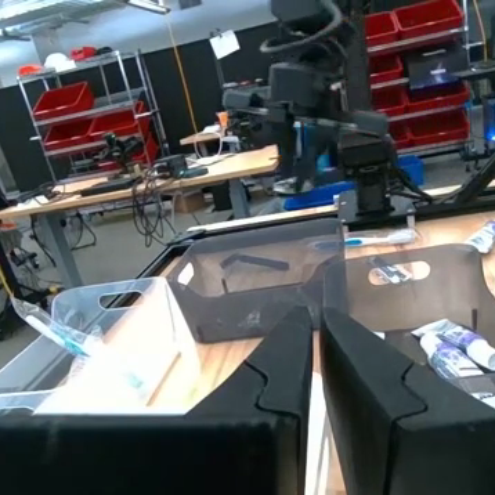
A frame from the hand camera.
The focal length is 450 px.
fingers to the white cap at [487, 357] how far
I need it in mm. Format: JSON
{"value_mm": 271}
